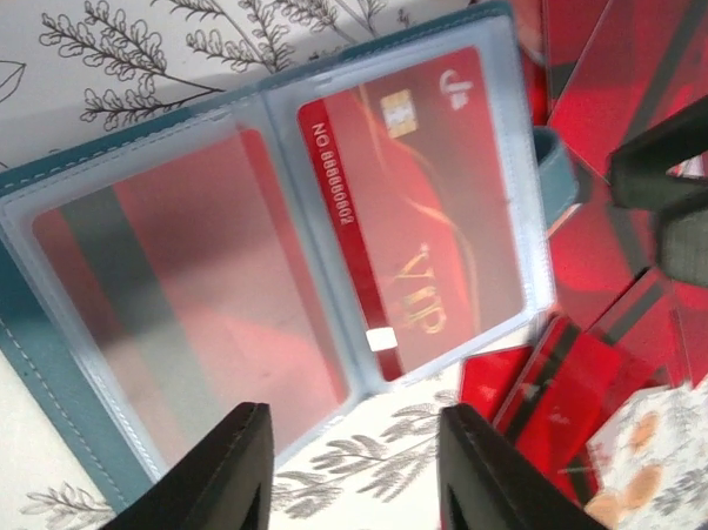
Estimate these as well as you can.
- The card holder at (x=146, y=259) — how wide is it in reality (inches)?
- About 3.8 inches.
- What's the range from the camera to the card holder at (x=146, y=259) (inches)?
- The card holder at (x=146, y=259) sits about 4.4 inches away.
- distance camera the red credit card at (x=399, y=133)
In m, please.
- About 0.133 metres.
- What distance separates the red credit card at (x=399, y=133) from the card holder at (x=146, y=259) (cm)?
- Approximately 7.0 centimetres.
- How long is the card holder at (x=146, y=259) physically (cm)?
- Around 16.3 centimetres long.
